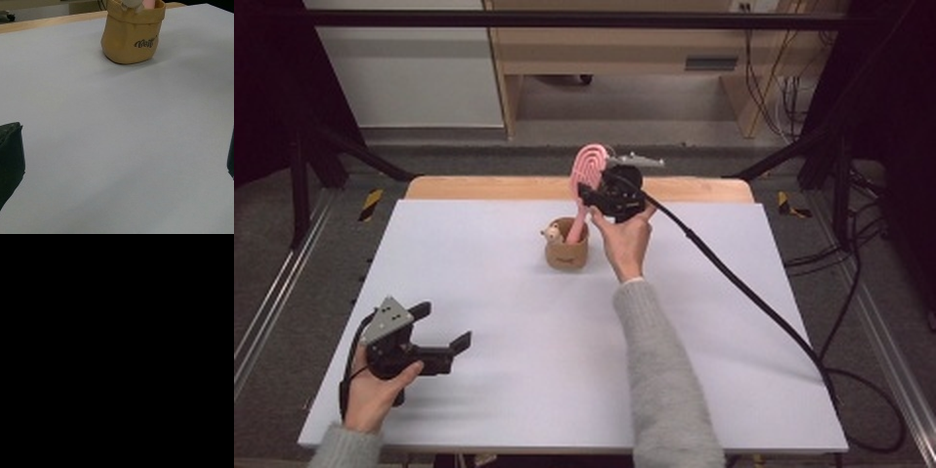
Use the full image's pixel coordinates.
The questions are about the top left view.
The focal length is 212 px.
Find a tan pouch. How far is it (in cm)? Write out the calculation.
Location: (133, 33)
Edges: (103, 32), (159, 32)
Size in the image = 159 - 103 = 56 px
Physical size: about 7.8 cm
Depth = focal length * physical size / size in the image = 212 * 7.8 / 56 = 29.5 cm
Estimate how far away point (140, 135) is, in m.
0.21
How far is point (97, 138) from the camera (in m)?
0.20
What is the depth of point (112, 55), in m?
0.30
